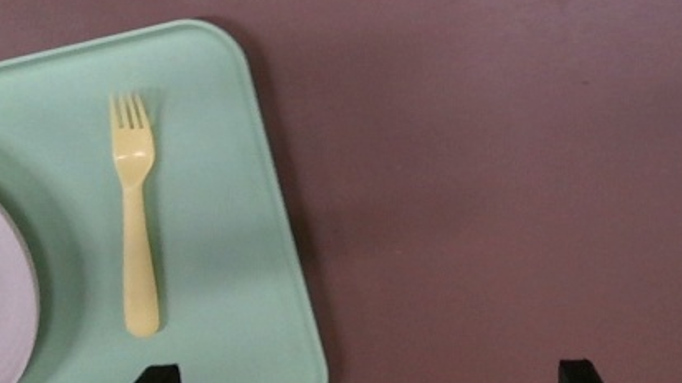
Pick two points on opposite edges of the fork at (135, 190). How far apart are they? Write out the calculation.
True span ~ 15.7 cm
Edges: (129, 94), (146, 336)
Apparent span = sqrt((146 - 129)**2 + (336 - 94)**2) = 243 px
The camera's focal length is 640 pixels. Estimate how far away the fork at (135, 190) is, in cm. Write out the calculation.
Distance = focal length * true span / apparent span = 640 * 15.7 / 243 = 41.3 cm
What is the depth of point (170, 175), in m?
0.395
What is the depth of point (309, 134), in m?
0.393
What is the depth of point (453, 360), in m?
0.419
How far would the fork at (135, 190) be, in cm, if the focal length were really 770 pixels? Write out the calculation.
Distance = focal length * true span / apparent span = 770 * 15.7 / 243 = 49.7 cm
